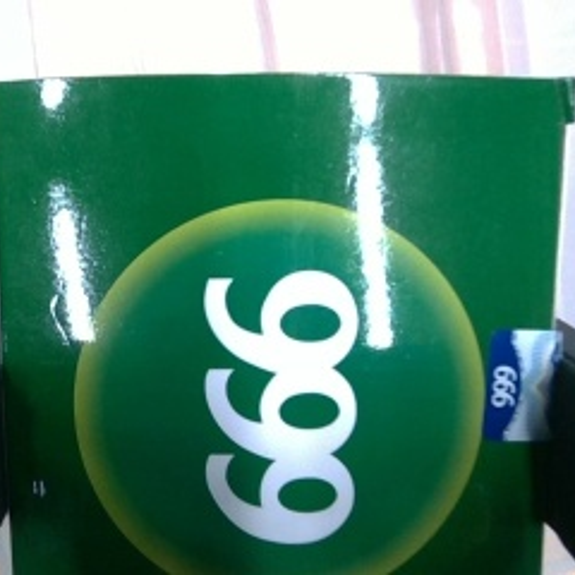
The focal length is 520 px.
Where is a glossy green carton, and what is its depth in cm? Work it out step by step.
Pixel: (279, 233)
Endpoints: (3, 324), (549, 324)
Span in pixels = 549 - 3 = 546 px
Physical span ≈ 7.6 cm
Depth = focal length · physical span / span in pixels = 520 · 7.6 / 546 = 7.2 cm
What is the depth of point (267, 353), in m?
0.071
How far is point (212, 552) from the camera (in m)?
0.074
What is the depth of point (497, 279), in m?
0.071
